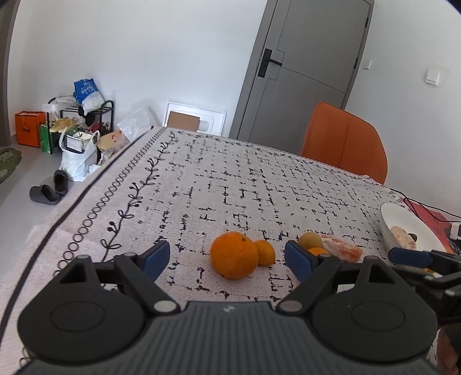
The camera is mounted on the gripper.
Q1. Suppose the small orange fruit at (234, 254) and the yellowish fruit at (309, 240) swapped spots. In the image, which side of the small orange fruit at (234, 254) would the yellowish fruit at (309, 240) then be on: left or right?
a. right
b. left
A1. b.

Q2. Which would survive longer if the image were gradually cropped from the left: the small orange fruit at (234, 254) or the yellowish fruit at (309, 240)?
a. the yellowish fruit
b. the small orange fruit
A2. a.

